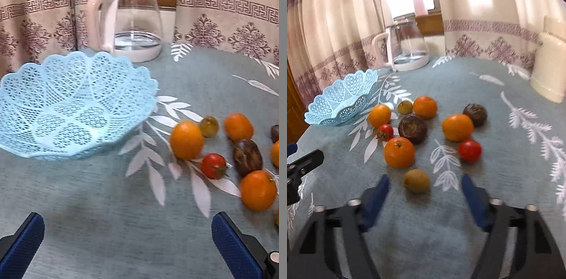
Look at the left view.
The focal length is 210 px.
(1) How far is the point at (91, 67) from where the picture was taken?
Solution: About 30.6 cm
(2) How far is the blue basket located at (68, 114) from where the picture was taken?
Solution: About 26.8 cm
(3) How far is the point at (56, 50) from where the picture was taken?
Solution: About 60.4 cm
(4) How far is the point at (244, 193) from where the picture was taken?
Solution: About 17.3 cm
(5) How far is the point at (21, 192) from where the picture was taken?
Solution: About 17.7 cm
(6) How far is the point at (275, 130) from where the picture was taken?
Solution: About 25.0 cm
